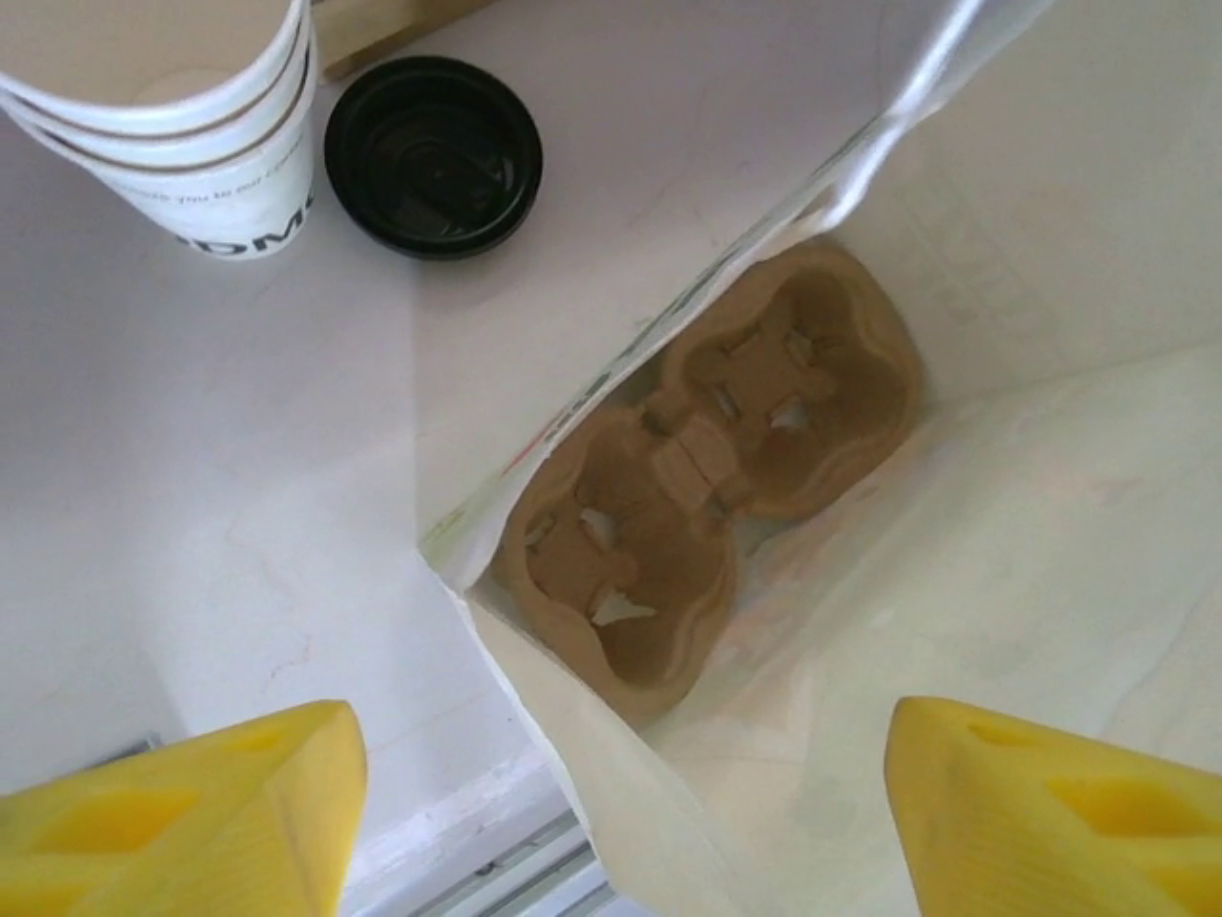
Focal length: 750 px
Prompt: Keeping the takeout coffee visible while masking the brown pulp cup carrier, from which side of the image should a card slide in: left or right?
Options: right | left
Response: right

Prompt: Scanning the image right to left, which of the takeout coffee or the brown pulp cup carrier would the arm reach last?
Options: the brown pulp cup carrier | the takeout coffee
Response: the takeout coffee

